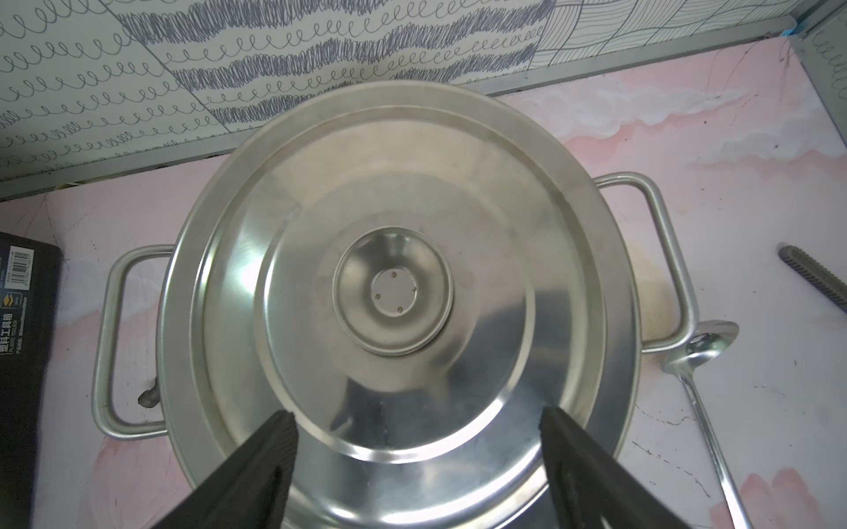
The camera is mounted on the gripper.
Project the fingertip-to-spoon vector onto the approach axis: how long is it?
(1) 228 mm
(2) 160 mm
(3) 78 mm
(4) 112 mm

2

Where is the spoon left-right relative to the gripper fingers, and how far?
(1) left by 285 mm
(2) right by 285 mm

2

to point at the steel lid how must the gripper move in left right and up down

Left by 8 mm, then up by 5 mm.

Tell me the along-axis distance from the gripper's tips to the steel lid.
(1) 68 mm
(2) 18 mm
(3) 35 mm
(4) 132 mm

1

